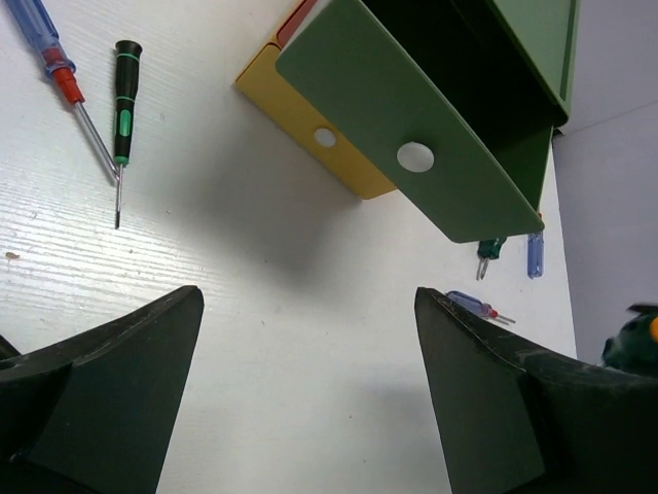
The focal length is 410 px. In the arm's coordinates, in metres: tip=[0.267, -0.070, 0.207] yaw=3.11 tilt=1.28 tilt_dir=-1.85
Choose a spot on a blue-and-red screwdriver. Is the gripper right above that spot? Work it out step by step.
Blue-and-red screwdriver: at (46, 46)
Where the gripper would land: (146, 334)
Error right in the image ≈ -0.098 m
Error up in the image ≈ 0.188 m
Image right, in the arm's axes = (cos(yaw), sin(yaw)) = (cos(3.11), sin(3.11)) = (-1.000, 0.032)
Image up, in the arm's axes = (-sin(yaw), cos(yaw)) = (-0.032, -1.000)
Move = error right * image right + error up * image up = -0.098 * (-1.000, 0.032) + 0.188 * (-0.032, -1.000) = (0.092, -0.191) m
Goal = tip + move = (0.267, -0.070) + (0.092, -0.191) = (0.359, -0.261) m
Length of the move = sqrt(0.092^2 + (-0.191)^2) = 0.212 m
Lined up (within 0.02 m)? 0.212 >= 0.02, so no
